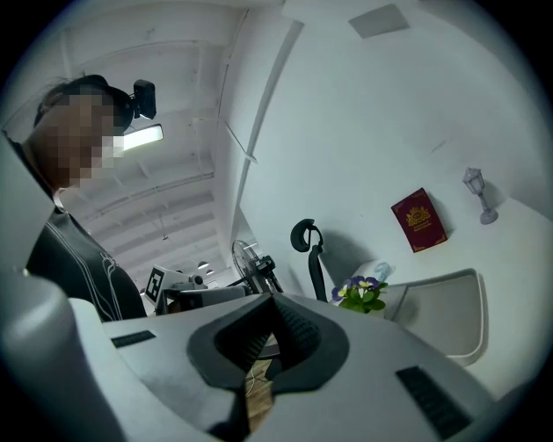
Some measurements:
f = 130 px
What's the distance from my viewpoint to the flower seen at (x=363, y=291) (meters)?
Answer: Approximately 0.223 meters
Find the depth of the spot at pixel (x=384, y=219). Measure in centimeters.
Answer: Approximately 52.5 centimeters
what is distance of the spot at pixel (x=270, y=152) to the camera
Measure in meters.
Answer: Approximately 1.069 meters
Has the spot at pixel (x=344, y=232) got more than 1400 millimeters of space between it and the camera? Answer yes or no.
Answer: No
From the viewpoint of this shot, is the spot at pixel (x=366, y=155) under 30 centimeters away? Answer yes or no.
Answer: No
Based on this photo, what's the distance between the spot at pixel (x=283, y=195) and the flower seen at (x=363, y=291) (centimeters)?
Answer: Approximately 97.3 centimeters
